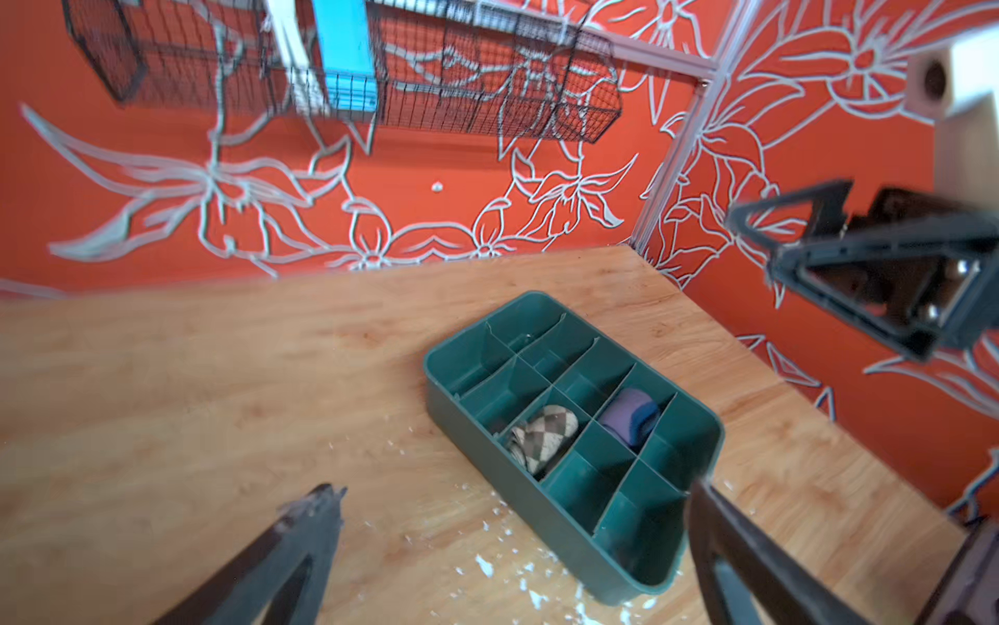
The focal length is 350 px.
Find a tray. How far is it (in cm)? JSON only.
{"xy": [540, 508], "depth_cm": 33.5}
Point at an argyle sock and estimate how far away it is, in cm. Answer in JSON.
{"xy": [542, 438], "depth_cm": 38.0}
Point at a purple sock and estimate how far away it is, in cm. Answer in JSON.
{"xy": [630, 414], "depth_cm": 43.7}
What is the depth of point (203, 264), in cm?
54.2
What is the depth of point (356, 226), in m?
0.615
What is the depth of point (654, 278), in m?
0.831
